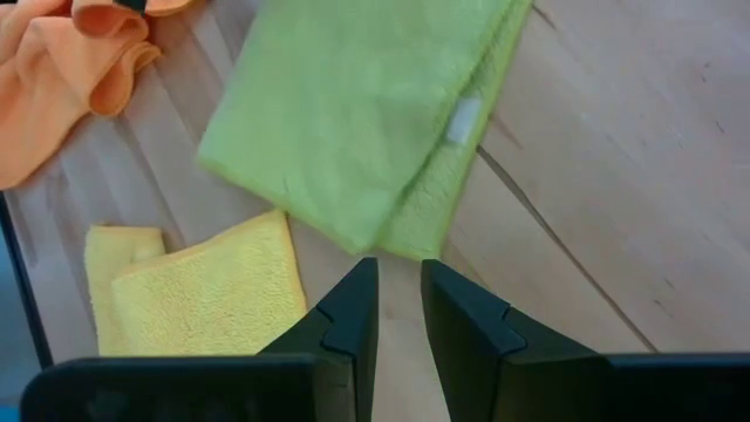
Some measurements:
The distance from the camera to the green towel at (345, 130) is 19.5 cm.
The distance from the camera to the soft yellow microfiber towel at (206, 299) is 22.6 cm.
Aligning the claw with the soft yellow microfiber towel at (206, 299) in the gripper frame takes 11.0 cm to the left and 7.4 cm down.
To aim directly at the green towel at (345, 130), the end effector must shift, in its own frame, up.
